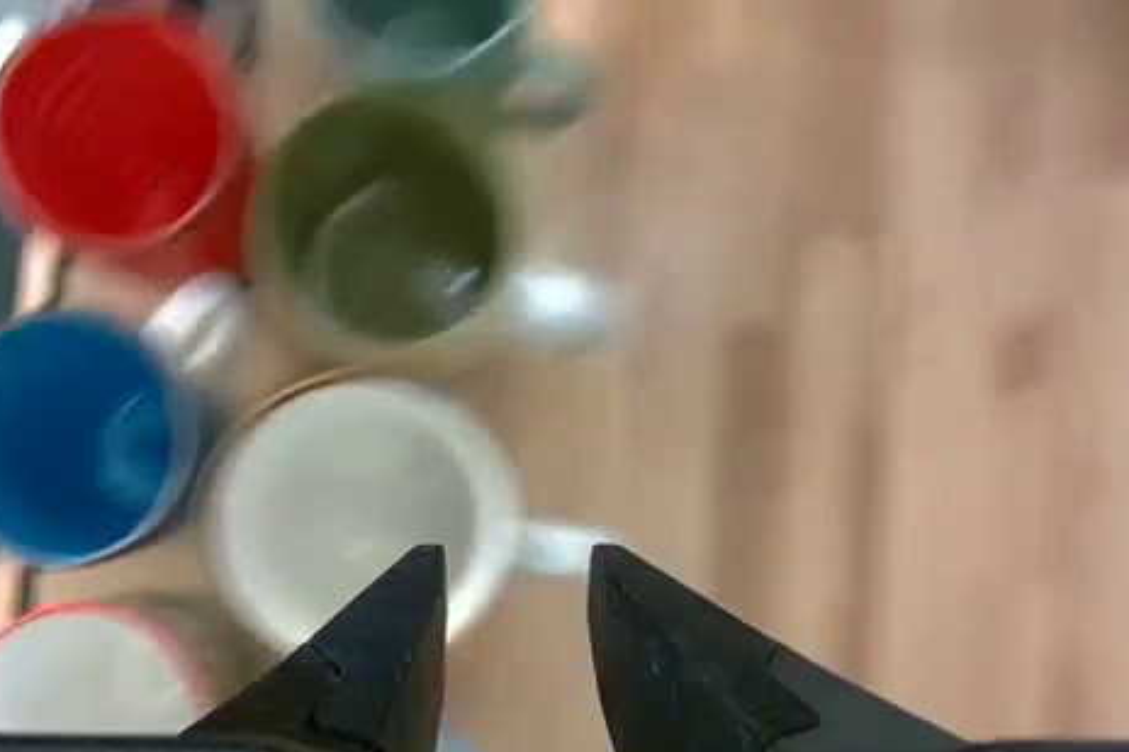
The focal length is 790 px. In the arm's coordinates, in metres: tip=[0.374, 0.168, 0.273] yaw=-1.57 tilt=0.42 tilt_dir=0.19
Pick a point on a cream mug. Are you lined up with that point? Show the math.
Cream mug: at (354, 500)
Spot straight below the gripper: (526, 520)
Error right in the image ≈ -0.072 m
Error up in the image ≈ 0.010 m
Image right, in the arm's axes = (cos(yaw), sin(yaw)) = (cos(-1.57), sin(-1.57)) = (0.001, -1.000)
Image up, in the arm's axes = (-sin(yaw), cos(yaw)) = (1.000, 0.001)
Move = error right × image right + error up × image up = -0.072 × (0.001, -1.000) + 0.010 × (1.000, 0.001) = (0.010, 0.072) m
Target = tip + move = (0.374, 0.168) + (0.010, 0.072) = (0.384, 0.240) m
Length of the move = √(0.010² + 0.072²) = 0.073 m
Lined up (within 0.02 m)? 0.073 ≥ 0.02, so no
